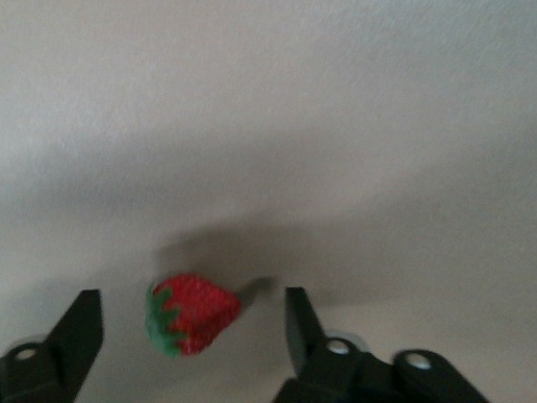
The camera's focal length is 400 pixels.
Does a 3.3 inches opening suffice to grasp the strawberry across its width?
yes
Can you tell how far the strawberry is from the camera? [inches] Tell me briefly.
I'd say 6.5 inches.
